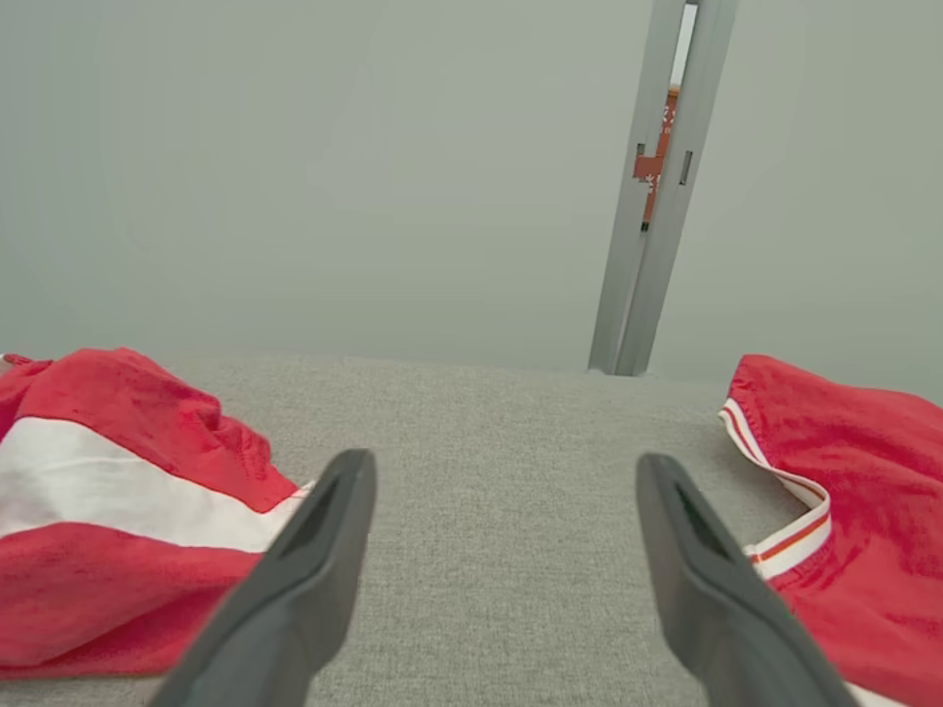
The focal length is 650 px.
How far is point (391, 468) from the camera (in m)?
0.337
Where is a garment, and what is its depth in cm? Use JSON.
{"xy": [74, 503], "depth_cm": 20.5}
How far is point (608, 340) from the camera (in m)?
0.785
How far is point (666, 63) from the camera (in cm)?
64.1
